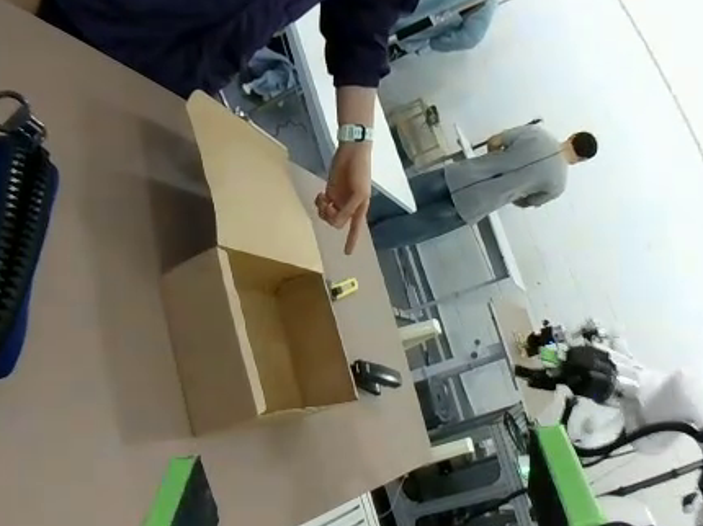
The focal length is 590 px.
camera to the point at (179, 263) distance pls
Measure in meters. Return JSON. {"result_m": 0.68}
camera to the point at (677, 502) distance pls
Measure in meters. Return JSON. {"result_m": 2.54}
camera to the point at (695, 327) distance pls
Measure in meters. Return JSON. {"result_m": 3.44}
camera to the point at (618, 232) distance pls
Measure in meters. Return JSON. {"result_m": 3.76}
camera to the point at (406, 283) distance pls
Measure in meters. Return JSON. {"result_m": 4.11}
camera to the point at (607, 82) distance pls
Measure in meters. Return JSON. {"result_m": 3.92}
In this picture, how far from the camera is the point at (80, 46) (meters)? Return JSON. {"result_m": 0.63}
